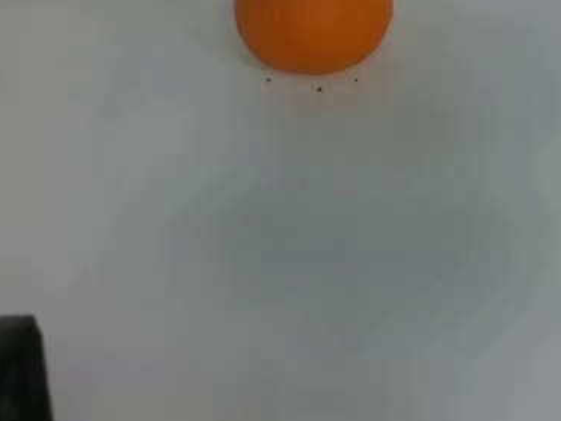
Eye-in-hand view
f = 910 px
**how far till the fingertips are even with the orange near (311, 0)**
Around 34.0 centimeters forward.

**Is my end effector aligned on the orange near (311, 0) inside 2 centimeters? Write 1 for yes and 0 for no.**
0

